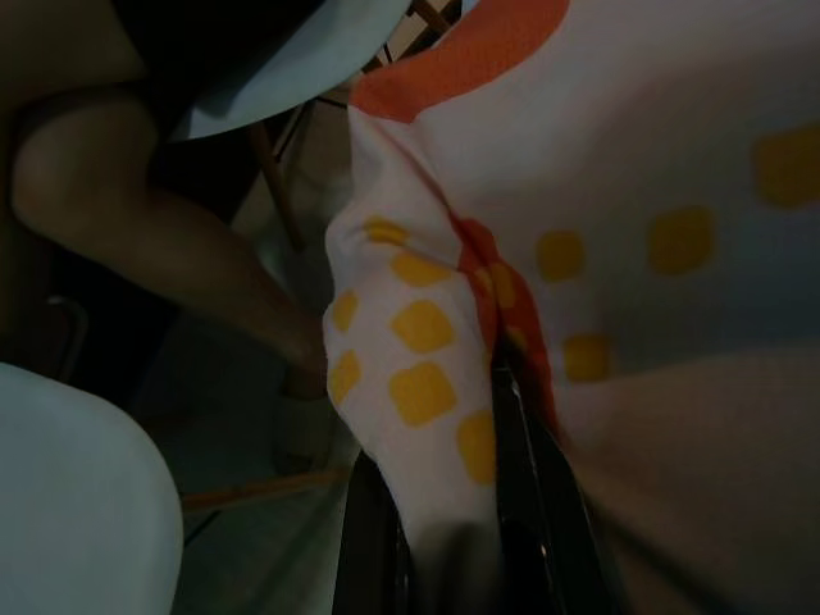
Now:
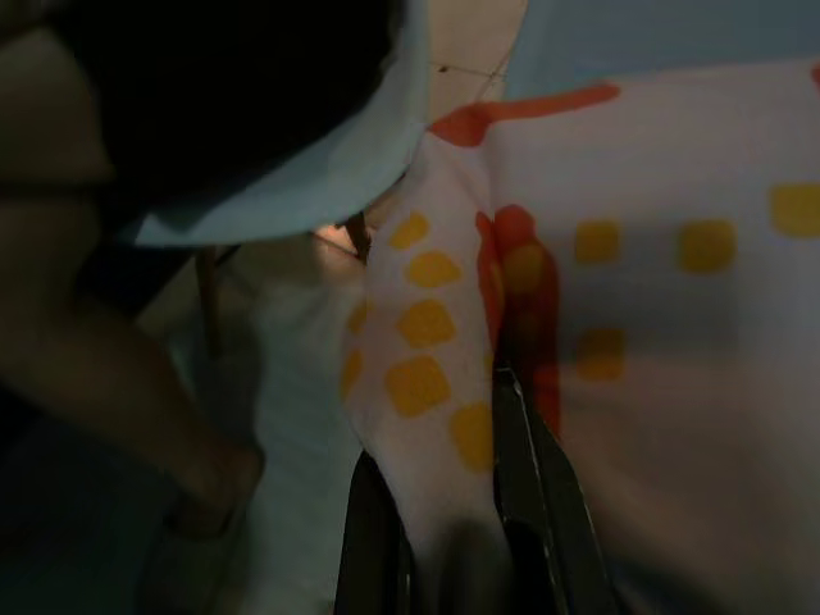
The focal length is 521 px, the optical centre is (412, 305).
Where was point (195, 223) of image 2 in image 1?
[229, 108]
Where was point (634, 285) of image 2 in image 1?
moved
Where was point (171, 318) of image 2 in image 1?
[255, 223]
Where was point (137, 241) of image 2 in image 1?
[191, 134]
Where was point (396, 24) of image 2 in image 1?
out of view
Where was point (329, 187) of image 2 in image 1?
[340, 43]
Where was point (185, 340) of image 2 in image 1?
[269, 240]
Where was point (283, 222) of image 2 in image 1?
[305, 87]
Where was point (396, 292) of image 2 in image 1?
moved
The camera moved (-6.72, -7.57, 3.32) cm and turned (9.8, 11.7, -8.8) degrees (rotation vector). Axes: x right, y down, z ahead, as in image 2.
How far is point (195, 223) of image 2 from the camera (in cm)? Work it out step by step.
Same point in image 1: (229, 108)
Lens distortion: small
Corrected for the turn = (229, 108) rotated by (-9.8, -11.7, 8.8) degrees = (141, 157)
Parallax in y = 157 - 223 = -66 px
Pixels from centre = 157 - 305 = -148 px
Depth = (focal length * move down - pixels from centre * move ahead) / parallax = (521 * (-7.57) - (-148) * 3.32) / (-66) = (-3943.97 - (-491.36)) / (-66) = -3452.61 / (-66) = 52.3 cm
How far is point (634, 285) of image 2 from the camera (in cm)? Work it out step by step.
Same point in image 1: it moved, so can't triangulate
Estimated depth: about 8.7 cm
